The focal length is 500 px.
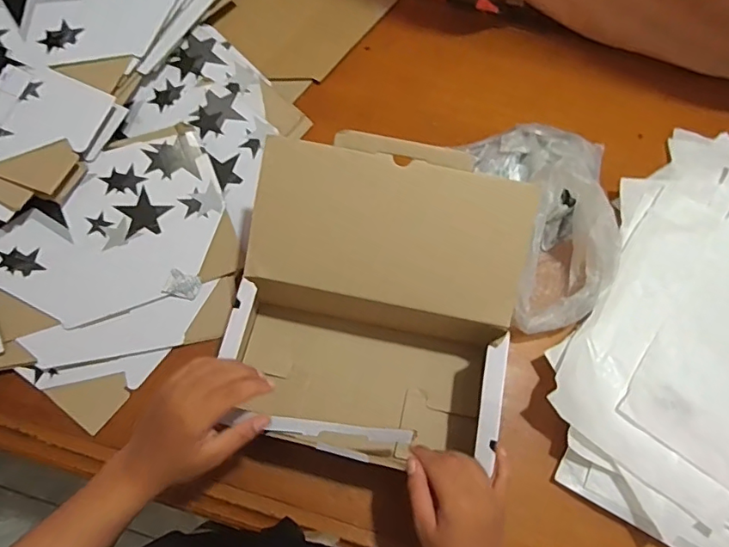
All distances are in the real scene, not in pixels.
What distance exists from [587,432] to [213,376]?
387mm

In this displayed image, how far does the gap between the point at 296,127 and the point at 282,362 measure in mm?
323

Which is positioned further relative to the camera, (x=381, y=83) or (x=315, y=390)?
(x=381, y=83)

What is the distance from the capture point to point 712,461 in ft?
1.744

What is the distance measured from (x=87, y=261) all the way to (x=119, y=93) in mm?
212

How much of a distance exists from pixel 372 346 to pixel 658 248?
1.237 feet

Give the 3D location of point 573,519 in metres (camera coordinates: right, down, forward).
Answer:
(0.225, 0.265, 0.541)

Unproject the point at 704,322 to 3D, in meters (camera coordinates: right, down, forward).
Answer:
(0.403, 0.058, 0.596)

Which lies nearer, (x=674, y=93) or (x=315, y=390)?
(x=315, y=390)

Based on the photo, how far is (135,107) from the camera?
650 millimetres

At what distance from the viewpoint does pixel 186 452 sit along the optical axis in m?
0.403

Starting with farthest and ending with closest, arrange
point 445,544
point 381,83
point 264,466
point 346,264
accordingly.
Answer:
point 381,83 > point 264,466 > point 346,264 > point 445,544

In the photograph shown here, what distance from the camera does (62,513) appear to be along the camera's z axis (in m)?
0.395

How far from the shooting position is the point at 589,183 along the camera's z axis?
539 millimetres

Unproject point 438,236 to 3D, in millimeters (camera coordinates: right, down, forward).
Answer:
(73, -37, 496)

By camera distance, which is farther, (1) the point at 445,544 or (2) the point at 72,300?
(2) the point at 72,300

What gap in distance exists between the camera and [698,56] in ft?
2.396

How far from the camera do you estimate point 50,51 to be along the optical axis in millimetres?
599

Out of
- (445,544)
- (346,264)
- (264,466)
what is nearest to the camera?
(445,544)

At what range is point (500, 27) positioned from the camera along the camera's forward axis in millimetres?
794

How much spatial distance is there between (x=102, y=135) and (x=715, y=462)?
2.555 feet

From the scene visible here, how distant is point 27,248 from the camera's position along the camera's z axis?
582 millimetres

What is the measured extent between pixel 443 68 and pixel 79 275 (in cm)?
57.1
